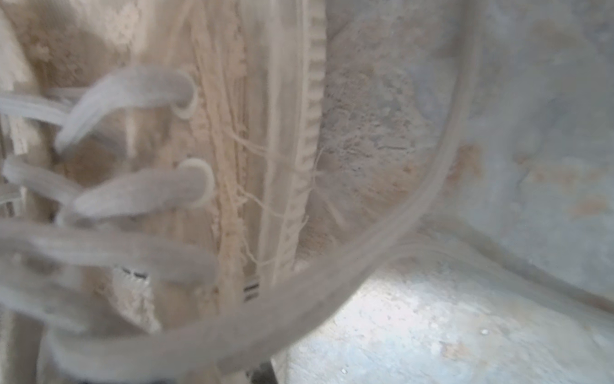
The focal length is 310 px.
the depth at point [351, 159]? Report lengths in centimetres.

Roughly 12.1 cm from the viewpoint.

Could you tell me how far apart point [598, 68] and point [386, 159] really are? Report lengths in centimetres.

approx 5.8 cm

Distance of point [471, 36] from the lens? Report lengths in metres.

It's 0.106 m away.

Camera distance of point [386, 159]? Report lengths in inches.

4.7 in.

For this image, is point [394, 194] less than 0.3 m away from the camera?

Yes

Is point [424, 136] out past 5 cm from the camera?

Yes

